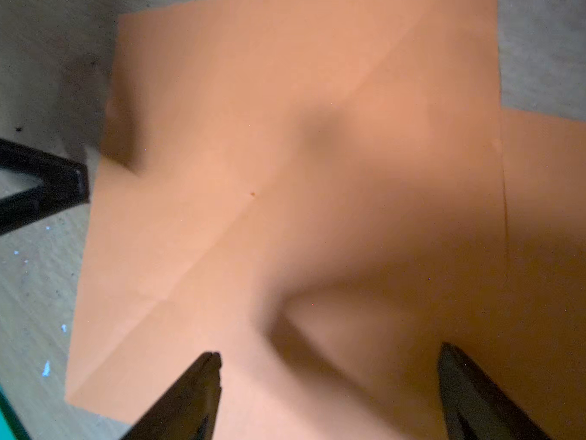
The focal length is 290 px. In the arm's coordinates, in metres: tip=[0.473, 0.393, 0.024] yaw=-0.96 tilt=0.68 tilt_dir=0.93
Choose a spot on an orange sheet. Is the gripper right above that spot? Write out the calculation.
Orange sheet: at (333, 216)
Where the gripper would land: (333, 353)
Error right in the picture ≈ 0.000 m
Error up in the picture ≈ 0.047 m
Picture right, in the arm's axes = (cos(yaw), sin(yaw)) = (cos(-0.96), sin(-0.96)) = (0.574, -0.819)
Picture up, in the arm's axes = (-sin(yaw), cos(yaw)) = (0.819, 0.574)
Move = error right * picture right + error up * picture up = 0.000 * (0.574, -0.819) + 0.047 * (0.819, 0.574) = (0.038, 0.027) m
New position = tip + move = (0.473, 0.393) + (0.038, 0.027) = (0.511, 0.420) m
Distance to move = sqrt(0.038^2 + 0.027^2) = 0.047 m
Lined up (within 0.02 m)? 0.047 >= 0.02, so no
